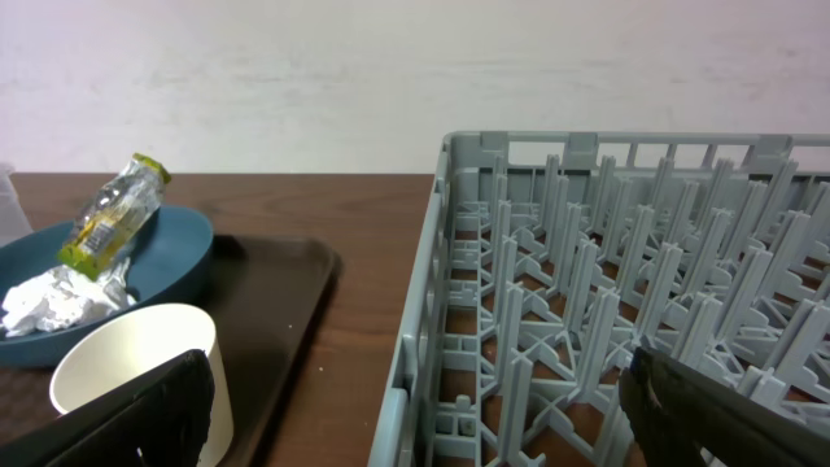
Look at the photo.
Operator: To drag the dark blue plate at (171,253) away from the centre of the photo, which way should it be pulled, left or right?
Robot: Left.
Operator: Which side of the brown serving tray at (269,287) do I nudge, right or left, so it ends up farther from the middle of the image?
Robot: Right.
